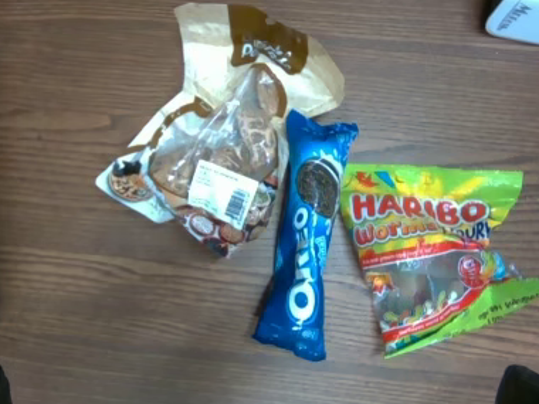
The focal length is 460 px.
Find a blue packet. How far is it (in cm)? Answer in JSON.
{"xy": [290, 328], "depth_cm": 35.5}
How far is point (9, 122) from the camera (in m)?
0.408
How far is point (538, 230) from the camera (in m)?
0.396
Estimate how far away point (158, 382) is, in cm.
39.3
